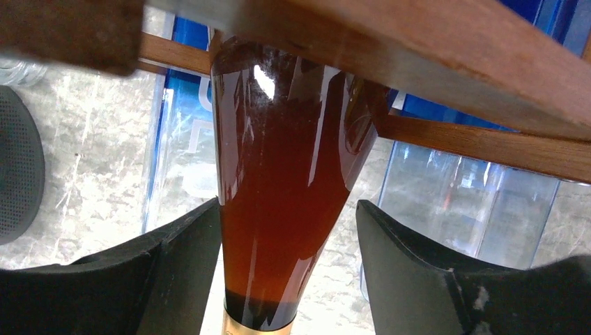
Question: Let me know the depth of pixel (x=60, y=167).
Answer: Somewhere near 317 mm.

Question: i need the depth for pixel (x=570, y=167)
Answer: About 66 mm.

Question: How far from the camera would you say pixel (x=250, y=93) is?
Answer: Estimated at 80 mm.

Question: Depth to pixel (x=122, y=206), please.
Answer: I'd estimate 301 mm.

